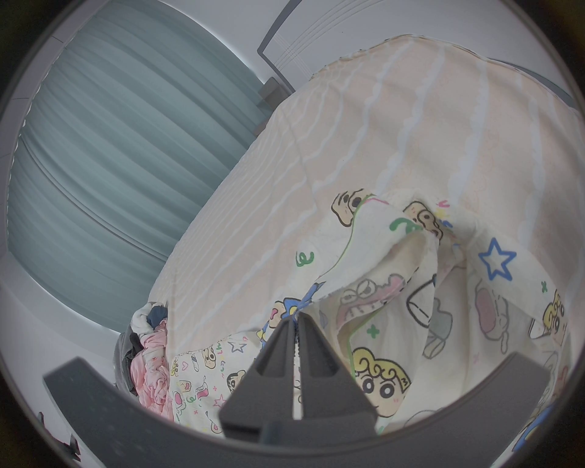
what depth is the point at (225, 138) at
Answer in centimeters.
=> Approximately 106.8 cm.
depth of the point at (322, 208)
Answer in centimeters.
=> The camera is 20.3 cm from the point at (322, 208).
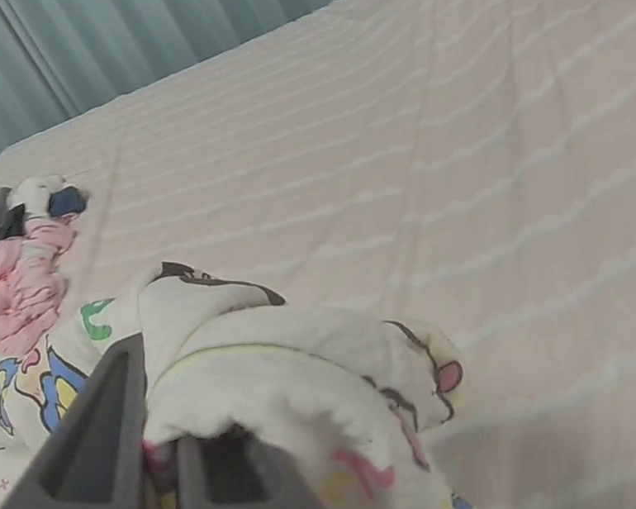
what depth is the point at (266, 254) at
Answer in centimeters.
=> Approximately 56.9 cm.
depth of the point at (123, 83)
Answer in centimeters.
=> The camera is 151.9 cm from the point at (123, 83).
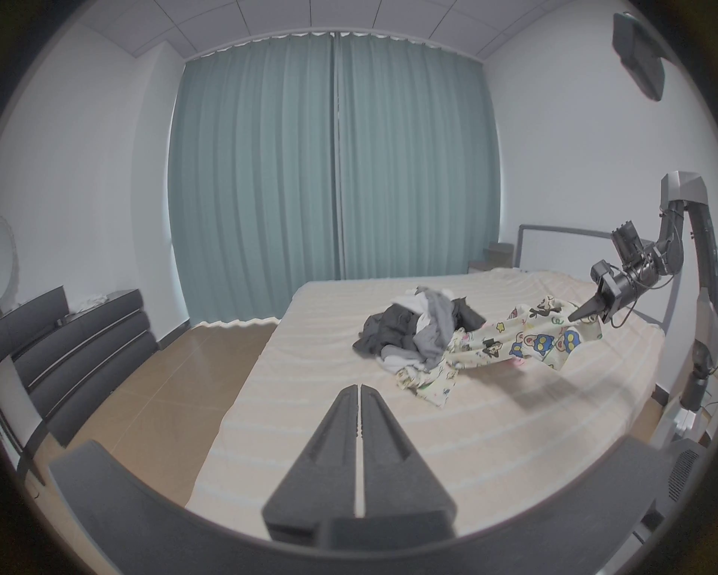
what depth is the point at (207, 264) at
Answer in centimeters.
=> Approximately 148.6 cm.
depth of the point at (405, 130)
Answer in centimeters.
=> The camera is 137.6 cm from the point at (405, 130).
